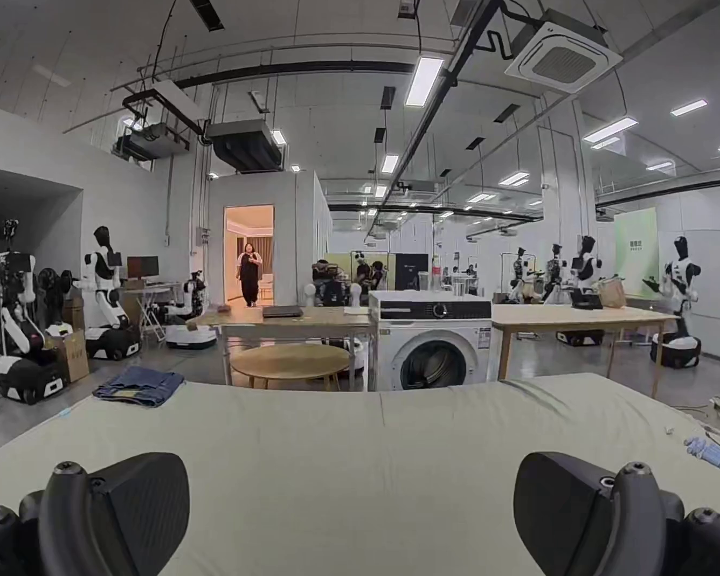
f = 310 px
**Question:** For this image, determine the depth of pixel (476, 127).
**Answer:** 25.0 ft

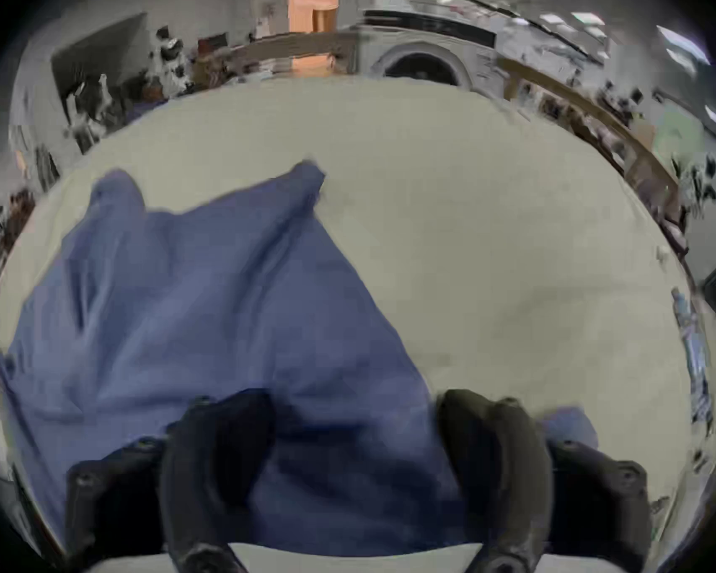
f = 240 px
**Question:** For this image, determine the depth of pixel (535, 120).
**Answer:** 1.3 ft

